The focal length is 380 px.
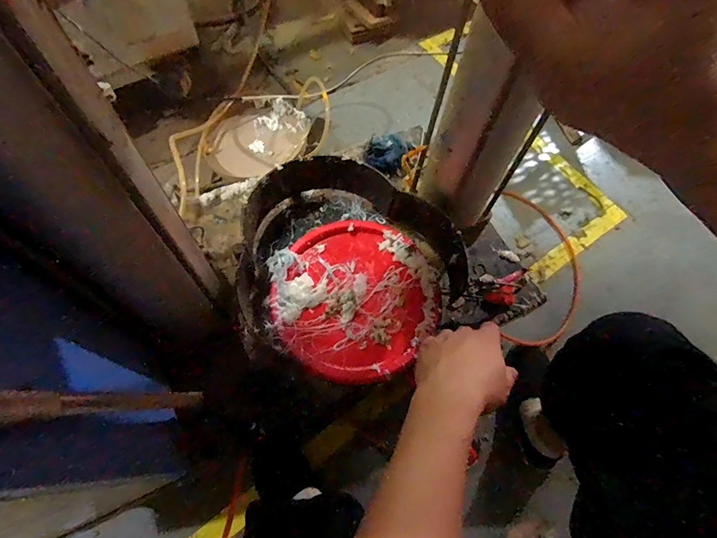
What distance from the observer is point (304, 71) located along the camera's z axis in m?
1.277

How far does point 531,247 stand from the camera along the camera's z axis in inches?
39.97

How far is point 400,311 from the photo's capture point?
2.292 ft

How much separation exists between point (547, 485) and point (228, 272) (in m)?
0.749

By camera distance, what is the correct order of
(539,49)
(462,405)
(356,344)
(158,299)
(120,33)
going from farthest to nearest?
(120,33) → (356,344) → (158,299) → (462,405) → (539,49)

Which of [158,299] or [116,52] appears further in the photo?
[116,52]

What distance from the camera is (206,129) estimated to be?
1078 millimetres

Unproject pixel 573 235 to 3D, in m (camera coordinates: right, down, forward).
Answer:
(0.579, -0.092, 1.045)

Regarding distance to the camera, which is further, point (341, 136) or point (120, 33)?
point (341, 136)

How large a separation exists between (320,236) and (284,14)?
105.5 cm

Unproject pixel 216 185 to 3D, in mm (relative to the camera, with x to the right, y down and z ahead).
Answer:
(-387, -229, 1045)

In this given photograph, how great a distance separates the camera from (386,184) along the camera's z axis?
0.717 m

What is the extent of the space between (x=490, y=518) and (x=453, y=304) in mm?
424

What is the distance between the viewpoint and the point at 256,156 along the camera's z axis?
3.512 ft

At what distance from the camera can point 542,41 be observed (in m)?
0.169

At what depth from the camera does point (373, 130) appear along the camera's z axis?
122.8 centimetres

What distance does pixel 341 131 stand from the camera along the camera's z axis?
3.939ft

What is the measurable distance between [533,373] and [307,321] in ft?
1.658

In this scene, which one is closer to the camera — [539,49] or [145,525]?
[539,49]

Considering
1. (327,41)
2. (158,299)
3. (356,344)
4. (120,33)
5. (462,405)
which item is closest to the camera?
(462,405)

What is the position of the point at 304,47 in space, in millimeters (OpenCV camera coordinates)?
(-187, -767, 1341)

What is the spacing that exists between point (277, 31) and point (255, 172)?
667 mm

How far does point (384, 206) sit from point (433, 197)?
0.122 metres
